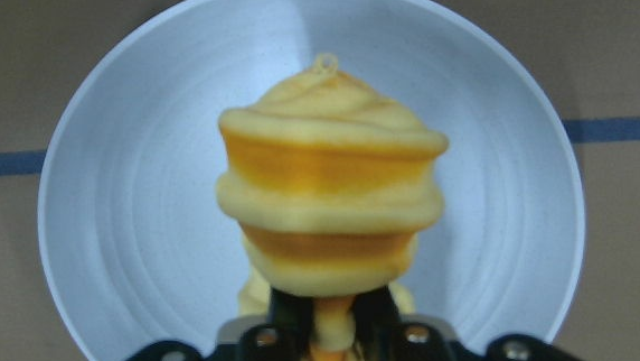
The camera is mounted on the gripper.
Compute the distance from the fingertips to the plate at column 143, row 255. about 9.5 centimetres
